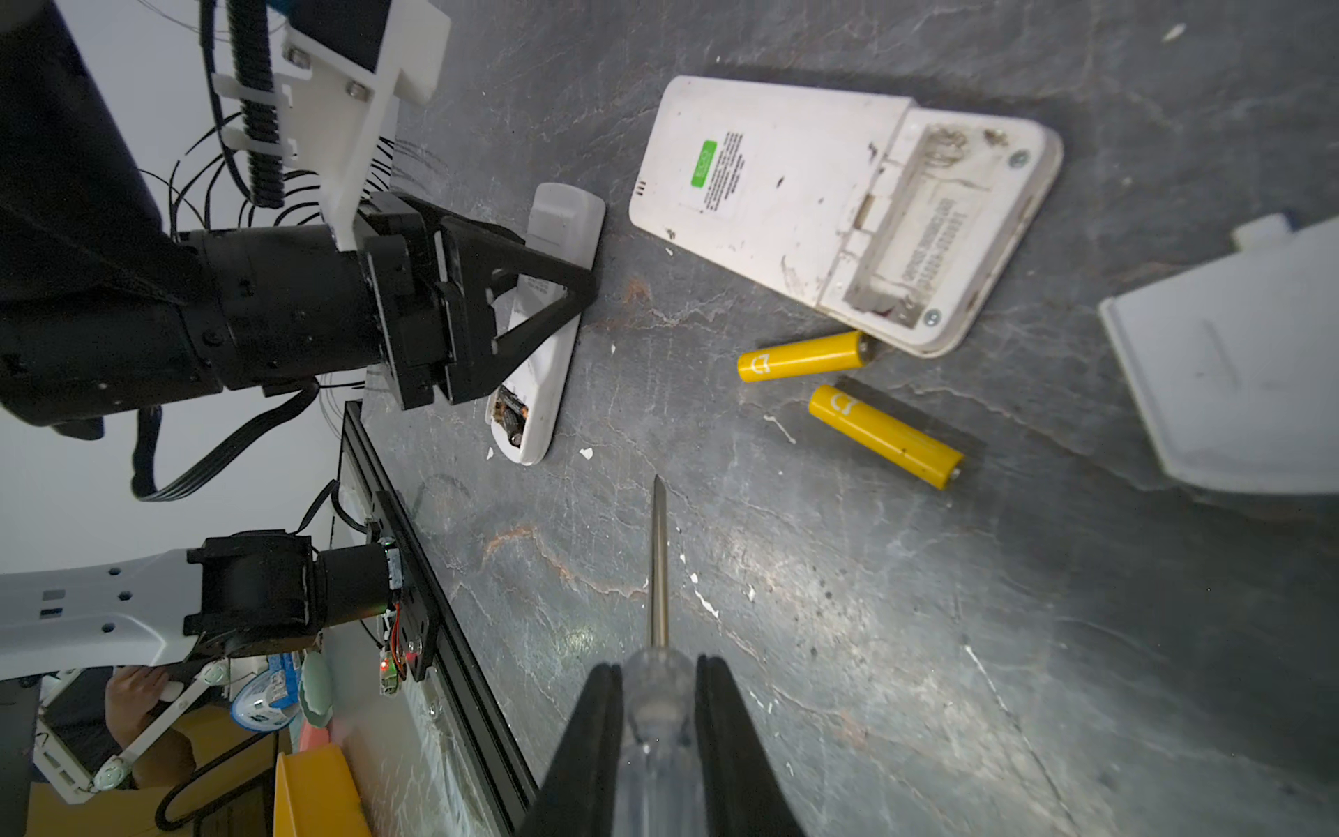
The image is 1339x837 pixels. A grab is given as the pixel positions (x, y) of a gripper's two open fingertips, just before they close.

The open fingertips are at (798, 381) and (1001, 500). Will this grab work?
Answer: No

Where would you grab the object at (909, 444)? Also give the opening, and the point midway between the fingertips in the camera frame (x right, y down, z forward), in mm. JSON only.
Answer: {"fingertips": [[888, 489], [928, 398]], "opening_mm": 27, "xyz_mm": [72, 8, 133]}

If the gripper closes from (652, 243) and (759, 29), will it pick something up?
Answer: No

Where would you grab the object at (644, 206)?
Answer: [[721, 303], [871, 61]]

